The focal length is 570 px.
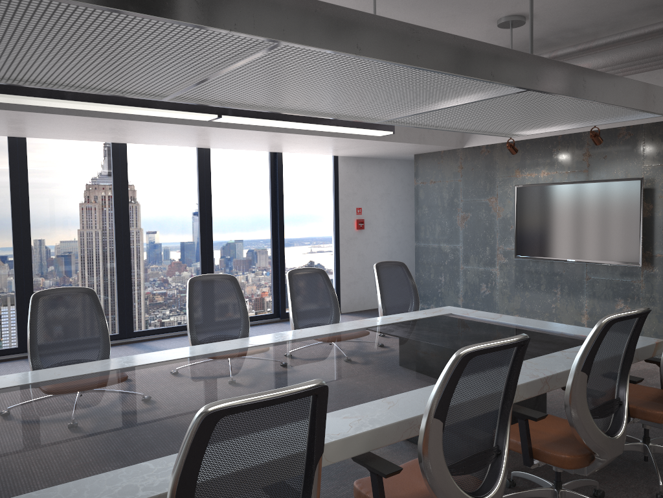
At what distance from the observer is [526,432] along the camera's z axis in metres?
2.80

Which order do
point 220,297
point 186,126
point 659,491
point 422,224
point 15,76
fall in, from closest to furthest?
point 15,76
point 659,491
point 220,297
point 186,126
point 422,224

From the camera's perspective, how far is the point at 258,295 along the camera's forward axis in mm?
8590

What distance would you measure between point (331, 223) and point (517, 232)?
9.96 feet

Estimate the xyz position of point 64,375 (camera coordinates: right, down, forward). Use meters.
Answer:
(-1.47, 0.70, 3.17)

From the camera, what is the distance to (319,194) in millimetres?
9106

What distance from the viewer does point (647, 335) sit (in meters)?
6.29

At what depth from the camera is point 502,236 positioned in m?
7.78

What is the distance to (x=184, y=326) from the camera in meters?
7.91

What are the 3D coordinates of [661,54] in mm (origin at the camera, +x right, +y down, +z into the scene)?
(2540, -1493, 4420)

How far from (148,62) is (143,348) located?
5186mm

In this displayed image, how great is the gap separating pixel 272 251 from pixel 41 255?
10.4 feet

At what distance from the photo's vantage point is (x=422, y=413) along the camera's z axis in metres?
2.48

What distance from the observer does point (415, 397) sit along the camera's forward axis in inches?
106

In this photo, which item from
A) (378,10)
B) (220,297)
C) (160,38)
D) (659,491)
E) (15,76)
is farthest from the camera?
(378,10)

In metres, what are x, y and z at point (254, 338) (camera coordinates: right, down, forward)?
(-0.54, 0.63, 4.04)

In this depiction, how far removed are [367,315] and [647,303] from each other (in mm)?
4118

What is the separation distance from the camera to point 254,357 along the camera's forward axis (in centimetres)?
352

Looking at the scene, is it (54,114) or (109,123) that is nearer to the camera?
(54,114)

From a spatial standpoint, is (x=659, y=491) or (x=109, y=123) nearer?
(x=659, y=491)

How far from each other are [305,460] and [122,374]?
5.95 feet

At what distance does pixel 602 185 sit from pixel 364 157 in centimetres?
405

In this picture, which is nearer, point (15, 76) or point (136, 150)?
point (15, 76)
